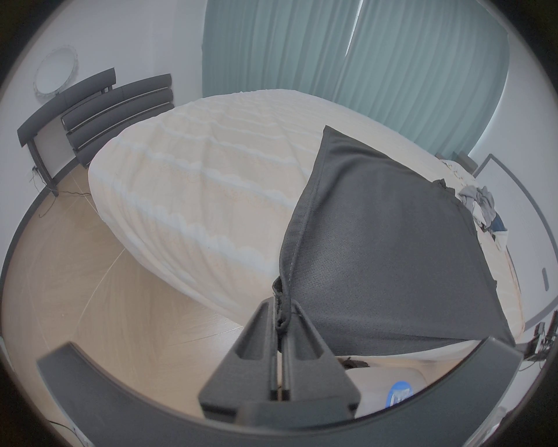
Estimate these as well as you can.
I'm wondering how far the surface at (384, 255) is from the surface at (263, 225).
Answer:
Around 0.127 m, point to point.
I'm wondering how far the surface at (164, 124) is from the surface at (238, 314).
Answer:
Around 0.379 m, point to point.
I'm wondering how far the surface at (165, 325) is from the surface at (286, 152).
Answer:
Around 0.605 m, point to point.
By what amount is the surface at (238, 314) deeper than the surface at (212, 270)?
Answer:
The surface at (238, 314) is 0.041 m farther back.
